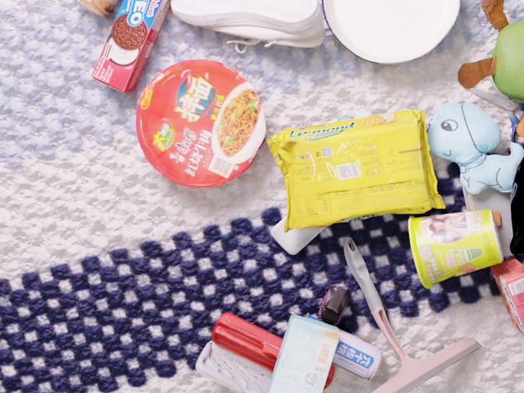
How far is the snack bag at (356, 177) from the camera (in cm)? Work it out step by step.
Edge pixels: (283, 182), (431, 159)
Physical size ≈ 22.2 cm
Size in the image = √((431 − 283)² + (182 − 159)²) = 150 px
Focal length ≈ 710 px
Depth = focal length × physical size ÷ size in the image = 710 × 22.2 ÷ 150 = 105.1 cm
